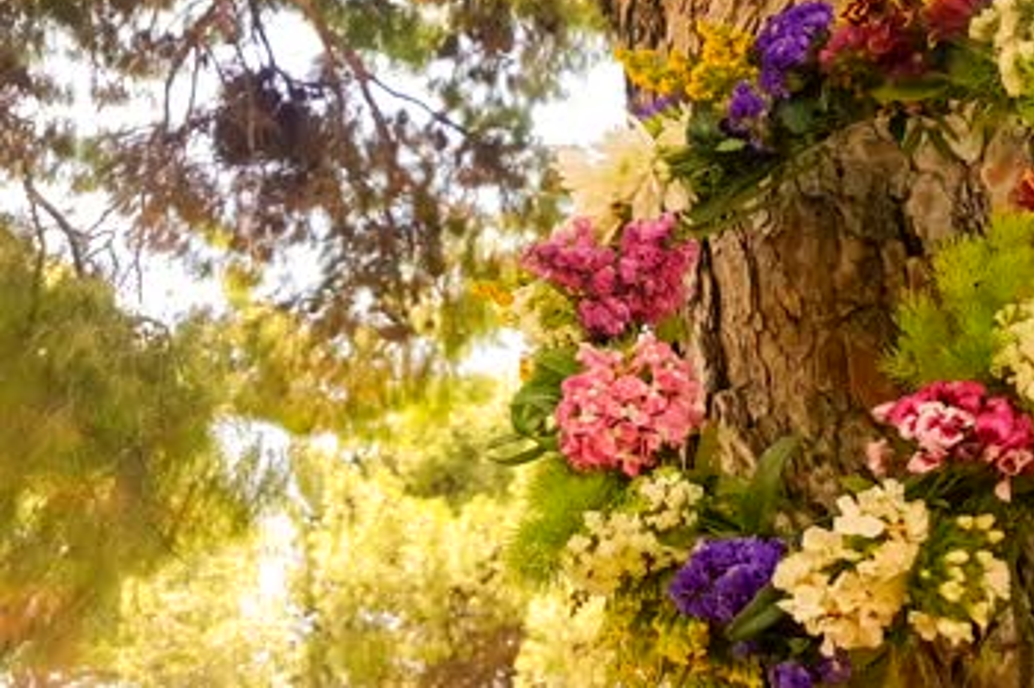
the cream colored blossom near x=855, y=568 real-world length - 7.7cm
depth at the cream colored blossom near x=855, y=568 - 106.9cm
